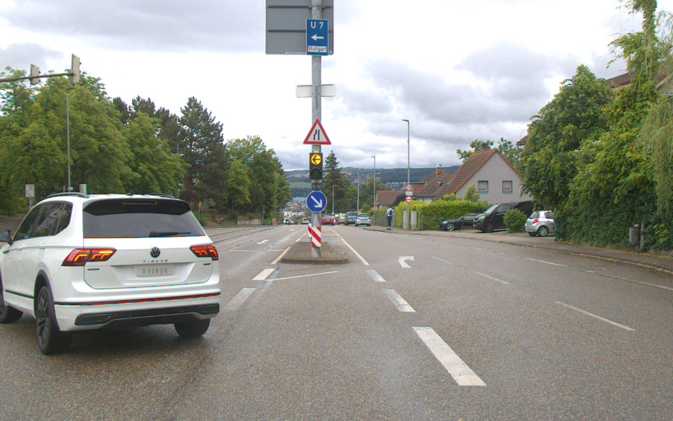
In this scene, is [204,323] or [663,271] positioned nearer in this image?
[204,323]

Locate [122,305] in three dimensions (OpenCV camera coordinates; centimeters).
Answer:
(-206, 87, 690)

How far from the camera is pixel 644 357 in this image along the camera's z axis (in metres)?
7.43

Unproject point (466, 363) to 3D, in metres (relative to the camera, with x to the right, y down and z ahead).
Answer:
(1.27, 1.42, 6.91)

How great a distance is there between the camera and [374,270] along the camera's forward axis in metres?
17.8

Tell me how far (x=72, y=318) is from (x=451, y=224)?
161 ft

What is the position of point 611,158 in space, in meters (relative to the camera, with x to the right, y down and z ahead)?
(10.04, -1.82, 25.64)

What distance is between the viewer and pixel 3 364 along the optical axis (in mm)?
7169

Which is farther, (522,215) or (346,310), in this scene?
(522,215)

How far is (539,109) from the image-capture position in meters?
34.3

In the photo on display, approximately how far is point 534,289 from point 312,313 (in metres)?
5.40

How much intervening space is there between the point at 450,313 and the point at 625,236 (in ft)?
63.1

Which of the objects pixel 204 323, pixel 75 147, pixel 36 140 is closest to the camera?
pixel 204 323

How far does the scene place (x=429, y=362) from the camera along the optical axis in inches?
276

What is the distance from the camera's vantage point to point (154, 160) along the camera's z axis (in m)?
73.3

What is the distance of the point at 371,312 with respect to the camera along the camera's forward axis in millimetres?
10411

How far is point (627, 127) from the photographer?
25095mm

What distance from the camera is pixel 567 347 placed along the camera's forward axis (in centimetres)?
796

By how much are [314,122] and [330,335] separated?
41.6 feet

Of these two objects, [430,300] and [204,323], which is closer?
[204,323]

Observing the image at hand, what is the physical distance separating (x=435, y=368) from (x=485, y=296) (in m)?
6.05

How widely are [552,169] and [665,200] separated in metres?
8.89

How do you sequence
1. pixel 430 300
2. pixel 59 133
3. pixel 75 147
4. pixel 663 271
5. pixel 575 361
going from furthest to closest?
pixel 75 147
pixel 59 133
pixel 663 271
pixel 430 300
pixel 575 361
